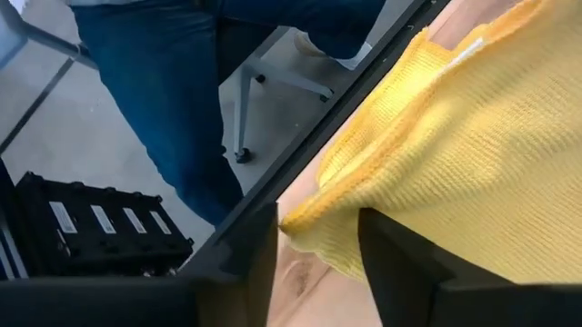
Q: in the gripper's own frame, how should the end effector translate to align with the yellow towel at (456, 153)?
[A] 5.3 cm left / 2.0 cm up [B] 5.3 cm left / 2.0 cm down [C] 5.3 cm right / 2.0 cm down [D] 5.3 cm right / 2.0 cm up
D
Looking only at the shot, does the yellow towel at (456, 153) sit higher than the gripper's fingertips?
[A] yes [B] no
A
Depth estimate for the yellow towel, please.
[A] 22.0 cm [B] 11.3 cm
B
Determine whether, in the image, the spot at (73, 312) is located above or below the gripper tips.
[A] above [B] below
B
